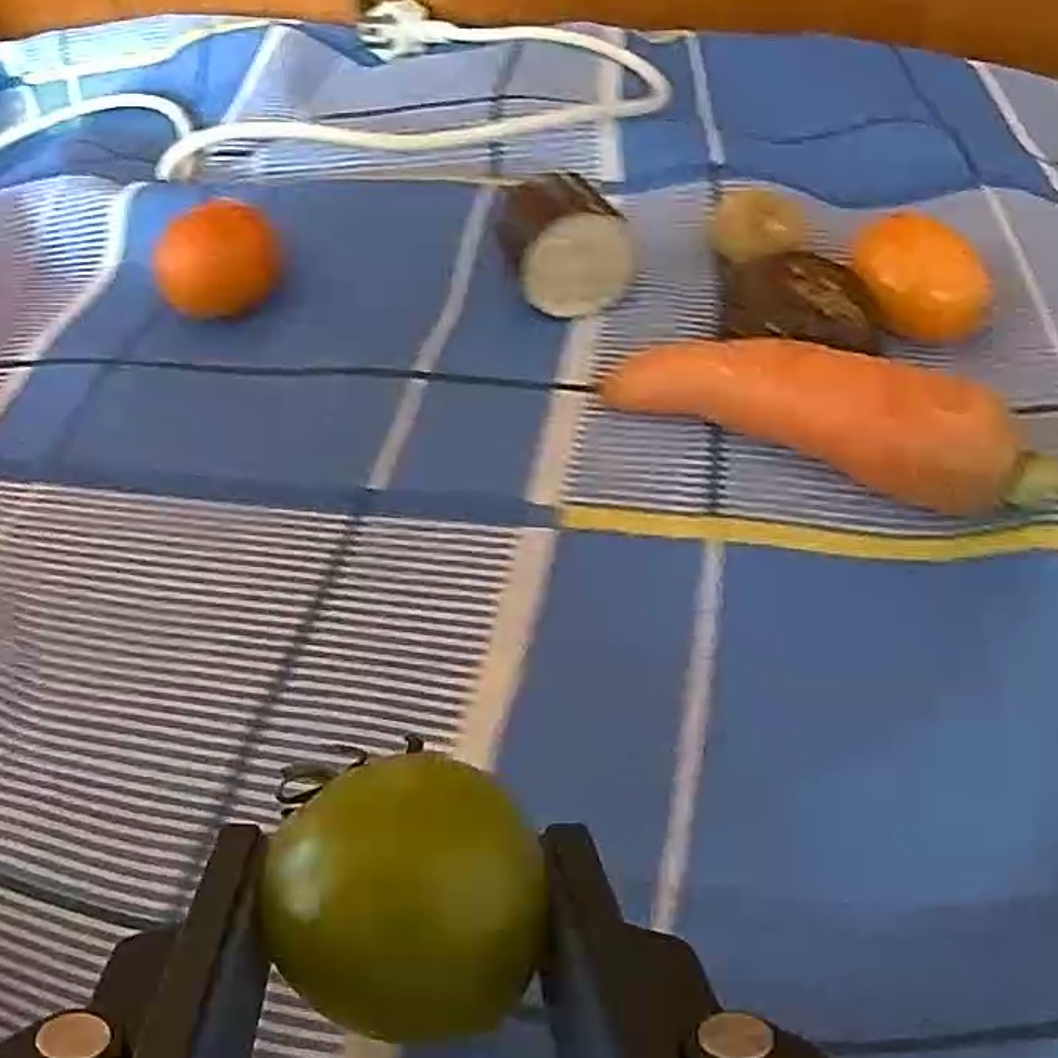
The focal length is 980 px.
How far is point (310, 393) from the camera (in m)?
0.251
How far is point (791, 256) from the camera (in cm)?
22.5
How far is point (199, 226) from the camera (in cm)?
26.8
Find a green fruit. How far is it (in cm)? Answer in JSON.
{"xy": [407, 882], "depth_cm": 9.8}
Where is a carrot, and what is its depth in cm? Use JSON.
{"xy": [928, 437], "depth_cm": 17.4}
